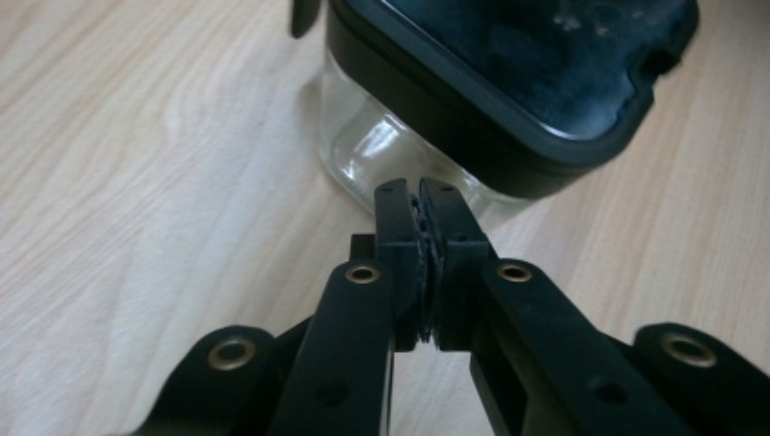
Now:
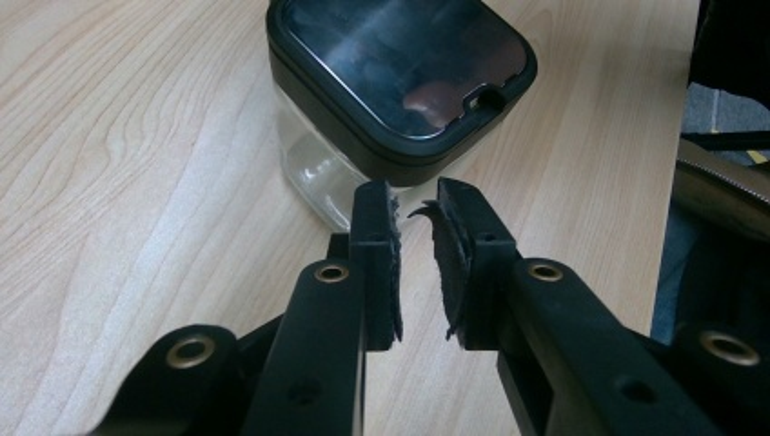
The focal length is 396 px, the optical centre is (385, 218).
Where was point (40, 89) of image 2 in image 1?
[89, 53]
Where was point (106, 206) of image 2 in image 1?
[162, 195]
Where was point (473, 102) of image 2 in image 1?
moved
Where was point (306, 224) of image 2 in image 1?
hidden
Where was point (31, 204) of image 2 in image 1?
[78, 190]
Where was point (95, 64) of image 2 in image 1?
[150, 24]
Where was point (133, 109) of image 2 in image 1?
[193, 80]
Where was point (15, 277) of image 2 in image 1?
[60, 277]
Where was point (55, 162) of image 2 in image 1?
[105, 140]
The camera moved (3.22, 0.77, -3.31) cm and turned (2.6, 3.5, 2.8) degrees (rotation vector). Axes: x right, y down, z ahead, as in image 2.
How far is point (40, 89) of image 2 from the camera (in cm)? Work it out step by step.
Same point in image 1: (89, 53)
Lens distortion: small
Corrected for the turn = (89, 53) rotated by (-2.6, -3.5, -2.8) degrees = (47, 82)
Parallax in x = 47 - 40 = 7 px, too small to triangulate
Depth by eye ≈ 18.7 cm
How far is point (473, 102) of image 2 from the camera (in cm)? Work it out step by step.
Same point in image 1: it moved, so can't triangulate
Depth by eye ≈ 12.1 cm
